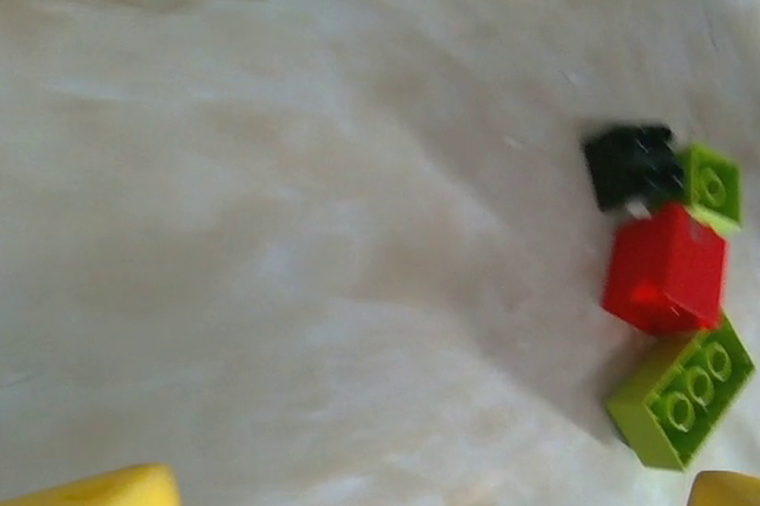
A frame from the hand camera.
<question>In a y-up frame laid over the photo, is the y component of the offset vector from the black brick at (629, 165) toward the larger green brick at (684, 390) negative or positive?</question>
<answer>negative</answer>
<question>To close the horizontal gap between the red brick at (666, 271) and the gripper by moving only the red brick at (666, 271), should it be shifted right or left?</question>
<answer>left</answer>
<question>Scanning the photo bottom row first and moving up, which gets encountered later, the black brick at (629, 165) or the red brick at (666, 271)?</question>
<answer>the black brick</answer>
<question>To keep the red brick at (666, 271) in view, which half of the photo should you cover, the left or right?</question>
<answer>left</answer>
